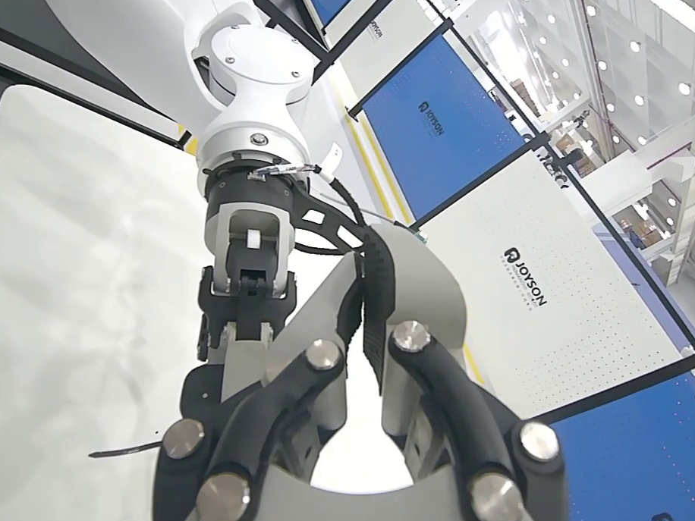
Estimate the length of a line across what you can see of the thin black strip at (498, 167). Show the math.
Actual size ~ 62.2 cm
Opposite edges: (416, 220), (550, 135)
Size in the image = sqrt((550 - 416)**2 + (220 - 135)**2) = 159 px
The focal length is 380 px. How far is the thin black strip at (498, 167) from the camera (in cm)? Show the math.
Distance = focal length * actual size / size in the image = 380 * 62.2 / 159 = 148.7 cm
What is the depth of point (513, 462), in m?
0.066
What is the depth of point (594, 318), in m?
1.200
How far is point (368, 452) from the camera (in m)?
0.461
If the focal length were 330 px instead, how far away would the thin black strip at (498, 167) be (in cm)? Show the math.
Distance = focal length * actual size / size in the image = 330 * 62.2 / 159 = 129.1 cm
